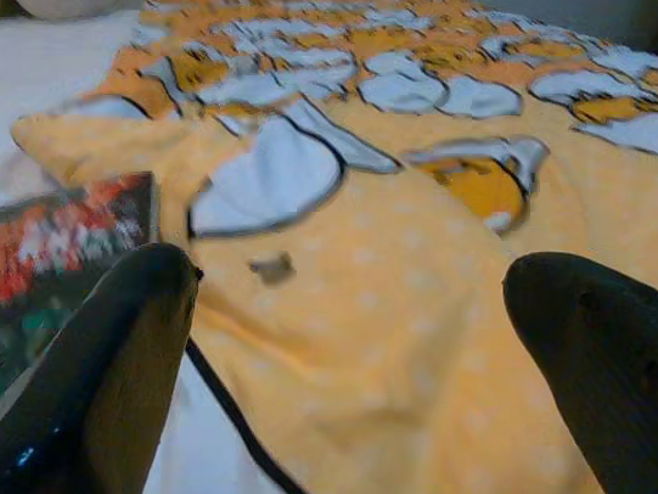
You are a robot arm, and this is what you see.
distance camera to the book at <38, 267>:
29.9 cm
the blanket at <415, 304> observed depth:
23.9 cm
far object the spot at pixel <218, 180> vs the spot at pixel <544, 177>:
The spot at pixel <544, 177>
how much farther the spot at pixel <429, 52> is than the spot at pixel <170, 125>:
31.8 cm
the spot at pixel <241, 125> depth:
41.2 cm
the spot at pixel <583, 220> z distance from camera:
34.9 cm
